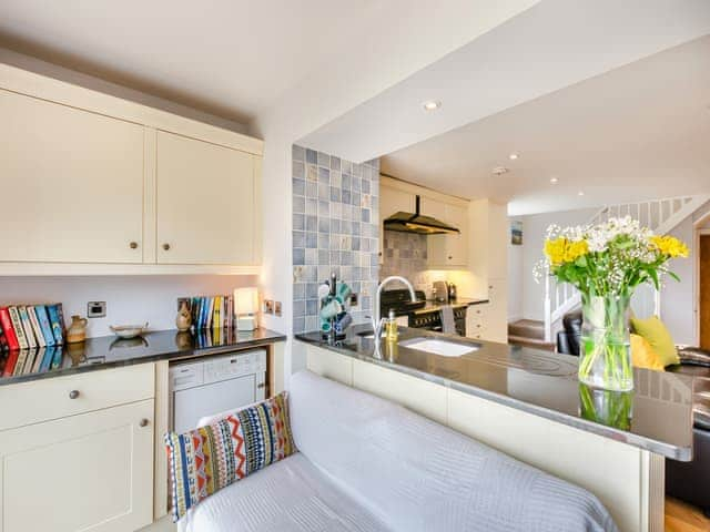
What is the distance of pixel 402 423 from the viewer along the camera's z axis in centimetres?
116

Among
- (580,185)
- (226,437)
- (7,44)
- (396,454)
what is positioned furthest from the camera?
(580,185)

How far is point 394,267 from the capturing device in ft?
12.8

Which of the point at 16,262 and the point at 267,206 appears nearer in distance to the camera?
the point at 16,262

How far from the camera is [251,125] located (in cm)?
246

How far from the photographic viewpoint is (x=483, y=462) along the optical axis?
942mm

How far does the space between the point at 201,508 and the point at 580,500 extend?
48.1 inches

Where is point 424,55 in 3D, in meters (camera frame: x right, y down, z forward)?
(0.26, -0.79, 1.22)

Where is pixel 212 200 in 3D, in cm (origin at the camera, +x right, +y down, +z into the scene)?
(-92, -43, 210)

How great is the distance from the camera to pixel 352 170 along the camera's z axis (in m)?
2.40

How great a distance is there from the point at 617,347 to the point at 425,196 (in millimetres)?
2956

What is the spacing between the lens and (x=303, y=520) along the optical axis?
1.10 m

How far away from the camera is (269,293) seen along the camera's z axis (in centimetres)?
227

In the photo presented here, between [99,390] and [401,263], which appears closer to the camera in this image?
[99,390]

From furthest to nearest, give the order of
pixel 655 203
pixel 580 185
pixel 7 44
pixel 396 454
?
pixel 655 203, pixel 580 185, pixel 7 44, pixel 396 454

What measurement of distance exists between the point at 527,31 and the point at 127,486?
8.15 ft

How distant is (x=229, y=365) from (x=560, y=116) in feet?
8.38

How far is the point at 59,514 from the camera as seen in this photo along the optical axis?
1.39 meters

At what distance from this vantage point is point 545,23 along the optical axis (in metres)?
1.02

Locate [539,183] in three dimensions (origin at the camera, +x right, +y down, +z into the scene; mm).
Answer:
(2046, -916, 3598)

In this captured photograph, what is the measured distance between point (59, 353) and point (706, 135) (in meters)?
4.28

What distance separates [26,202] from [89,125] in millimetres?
484

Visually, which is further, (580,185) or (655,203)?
(655,203)
